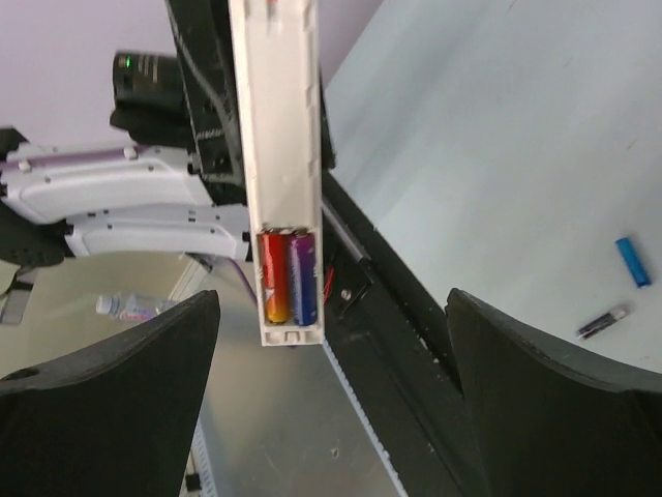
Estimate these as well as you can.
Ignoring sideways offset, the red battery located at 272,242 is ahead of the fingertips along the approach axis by 3.0 cm.
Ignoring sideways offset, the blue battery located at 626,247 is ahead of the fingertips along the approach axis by 13.3 cm.
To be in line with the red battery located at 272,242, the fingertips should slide 2.5 cm left.
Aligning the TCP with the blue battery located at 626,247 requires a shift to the right.
